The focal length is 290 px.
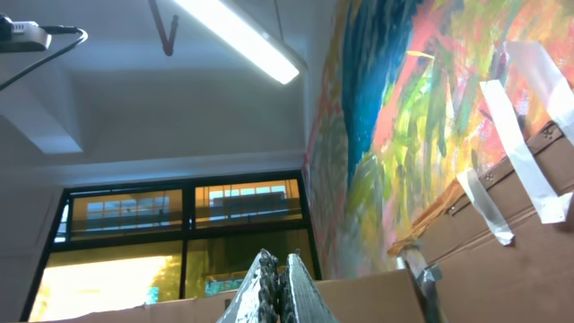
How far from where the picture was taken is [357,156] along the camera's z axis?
1.524 meters

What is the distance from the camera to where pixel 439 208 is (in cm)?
83.1

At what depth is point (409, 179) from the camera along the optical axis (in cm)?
101.1

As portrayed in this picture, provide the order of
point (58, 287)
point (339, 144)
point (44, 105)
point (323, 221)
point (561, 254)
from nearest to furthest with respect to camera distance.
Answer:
point (561, 254), point (339, 144), point (323, 221), point (44, 105), point (58, 287)

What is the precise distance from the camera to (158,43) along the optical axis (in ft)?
8.134

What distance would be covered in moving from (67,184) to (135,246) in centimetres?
117.1

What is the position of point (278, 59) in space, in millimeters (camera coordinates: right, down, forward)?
(-31, -546, 1577)

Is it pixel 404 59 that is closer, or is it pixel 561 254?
pixel 561 254

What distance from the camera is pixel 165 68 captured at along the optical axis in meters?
2.714

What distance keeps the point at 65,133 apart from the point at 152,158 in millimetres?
864

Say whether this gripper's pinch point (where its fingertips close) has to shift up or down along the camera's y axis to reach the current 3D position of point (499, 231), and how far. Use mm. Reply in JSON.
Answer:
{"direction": "down", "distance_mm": 119}

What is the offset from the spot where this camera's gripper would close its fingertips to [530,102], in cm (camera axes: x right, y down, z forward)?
(45.8, -14.2, 44.1)

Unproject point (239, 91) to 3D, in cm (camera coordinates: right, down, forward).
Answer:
(-46.7, -71.6, 301.0)

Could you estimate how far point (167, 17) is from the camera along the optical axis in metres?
2.226

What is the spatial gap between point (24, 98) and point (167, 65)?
4.121 feet

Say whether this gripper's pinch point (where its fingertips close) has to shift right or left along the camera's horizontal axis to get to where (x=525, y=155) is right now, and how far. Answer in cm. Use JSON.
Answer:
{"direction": "right", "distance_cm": 45.7}

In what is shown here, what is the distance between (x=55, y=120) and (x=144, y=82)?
93.4cm

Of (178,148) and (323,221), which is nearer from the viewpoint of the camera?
(323,221)

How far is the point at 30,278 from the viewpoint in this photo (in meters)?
3.017

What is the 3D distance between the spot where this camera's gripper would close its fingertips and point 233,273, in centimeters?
331.5

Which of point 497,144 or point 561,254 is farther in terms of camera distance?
point 497,144

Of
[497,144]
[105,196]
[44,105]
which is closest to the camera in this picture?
[497,144]

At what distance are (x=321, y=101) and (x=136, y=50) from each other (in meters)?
1.671

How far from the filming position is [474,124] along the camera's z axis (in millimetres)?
687

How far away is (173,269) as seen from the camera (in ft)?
10.593

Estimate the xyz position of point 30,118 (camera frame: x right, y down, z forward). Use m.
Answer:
(-2.429, -0.396, 2.751)

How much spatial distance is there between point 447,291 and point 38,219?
4172 mm
